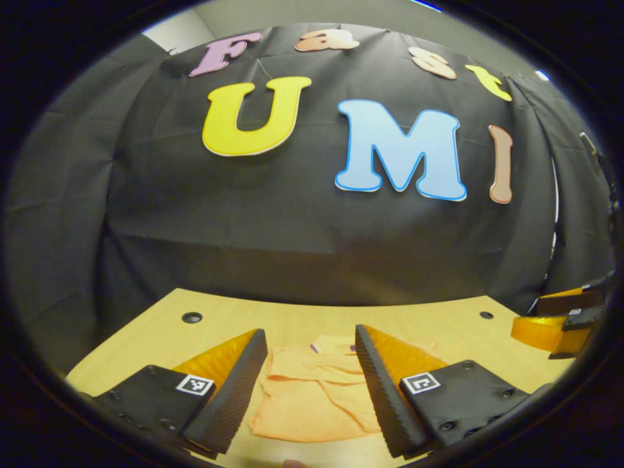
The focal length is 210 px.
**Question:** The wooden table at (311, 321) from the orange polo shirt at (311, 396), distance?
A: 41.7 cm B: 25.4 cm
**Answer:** B

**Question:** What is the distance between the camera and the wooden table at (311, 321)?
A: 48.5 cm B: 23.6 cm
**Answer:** A

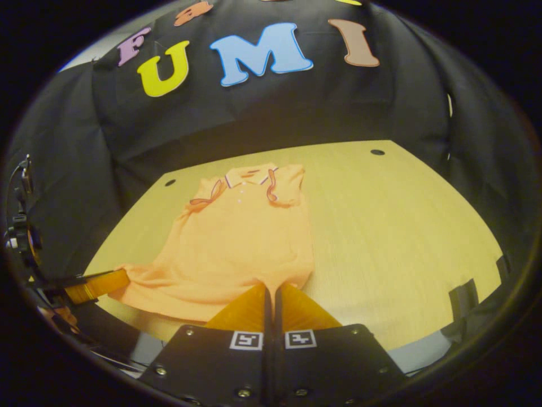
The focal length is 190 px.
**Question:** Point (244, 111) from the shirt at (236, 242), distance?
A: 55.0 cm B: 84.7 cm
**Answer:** A

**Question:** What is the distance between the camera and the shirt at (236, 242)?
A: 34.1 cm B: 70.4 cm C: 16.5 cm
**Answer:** A

